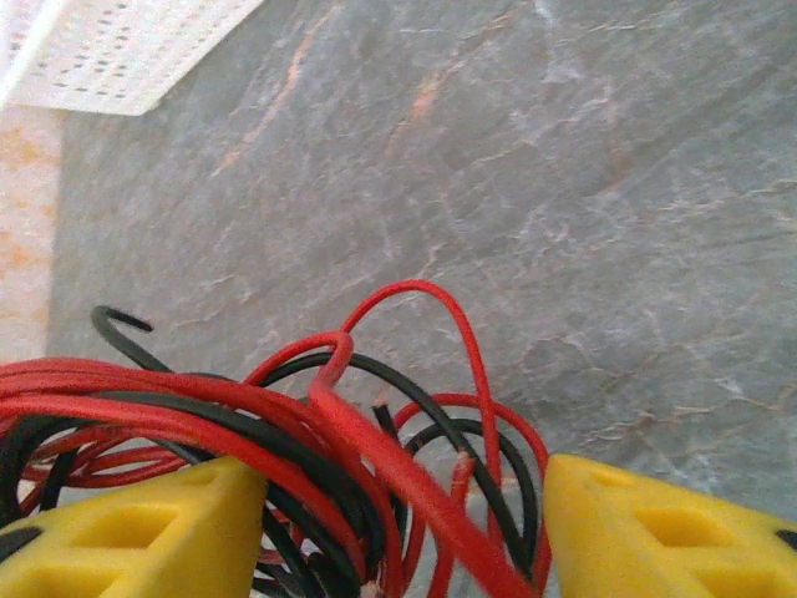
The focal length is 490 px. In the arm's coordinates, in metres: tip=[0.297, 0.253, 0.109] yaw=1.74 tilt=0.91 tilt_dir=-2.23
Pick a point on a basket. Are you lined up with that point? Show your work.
Basket: at (108, 56)
Spot straight below the gripper: (405, 478)
Error right in the picture ≈ -0.272 m
Error up in the picture ≈ 0.228 m
Picture right, in the arm's axes = (cos(yaw), sin(yaw)) = (cos(1.74), sin(1.74)) = (-0.168, 0.986)
Picture up, in the arm's axes = (-sin(yaw), cos(yaw)) = (-0.986, -0.168)
Move = error right × picture right + error up × picture up = -0.272 × (-0.168, 0.986) + 0.228 × (-0.986, -0.168) = (-0.179, -0.306) m
Target = tip + move = (0.297, 0.253) + (-0.179, -0.306) = (0.118, -0.053) m
Length of the move = √((-0.179)² + (-0.306)²) = 0.355 m
Lined up (within 0.02 m)? 0.355 ≥ 0.02, so no
